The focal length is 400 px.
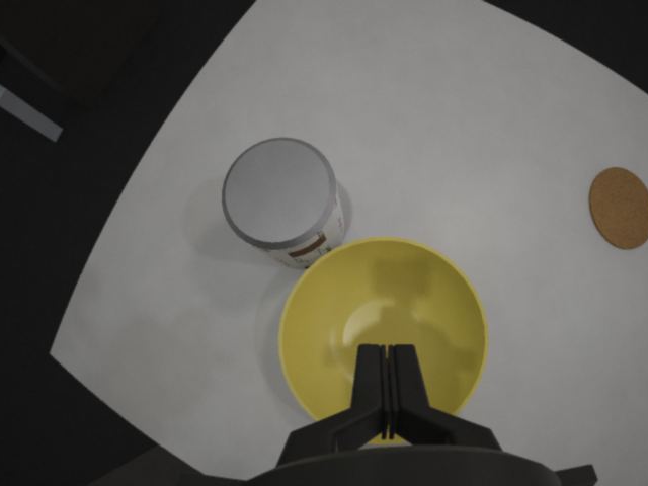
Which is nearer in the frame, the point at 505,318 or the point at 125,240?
the point at 505,318

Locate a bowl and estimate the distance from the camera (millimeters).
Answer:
(382, 312), 327 millimeters

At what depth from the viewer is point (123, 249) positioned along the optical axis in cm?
36.5

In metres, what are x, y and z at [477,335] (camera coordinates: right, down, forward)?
(0.116, 0.071, 0.284)

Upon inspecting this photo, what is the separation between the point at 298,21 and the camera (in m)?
0.394

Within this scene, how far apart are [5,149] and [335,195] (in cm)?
205.0

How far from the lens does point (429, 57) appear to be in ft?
1.217

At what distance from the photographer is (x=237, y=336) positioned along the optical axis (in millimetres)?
339

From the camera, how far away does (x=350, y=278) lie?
323 millimetres

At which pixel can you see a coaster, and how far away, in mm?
(622,208), 320 mm

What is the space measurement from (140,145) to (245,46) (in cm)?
118.3

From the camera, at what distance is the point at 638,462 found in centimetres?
27.3

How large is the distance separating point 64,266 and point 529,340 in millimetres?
1575

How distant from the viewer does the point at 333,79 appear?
1.231ft

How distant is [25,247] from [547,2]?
98.21 inches

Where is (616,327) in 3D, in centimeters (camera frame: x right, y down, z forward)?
(27.7, 8.2, 30.4)

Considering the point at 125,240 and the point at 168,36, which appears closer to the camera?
the point at 125,240

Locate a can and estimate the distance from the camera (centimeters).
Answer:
[285,201], 24.1 centimeters

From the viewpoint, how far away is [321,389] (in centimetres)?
30.2
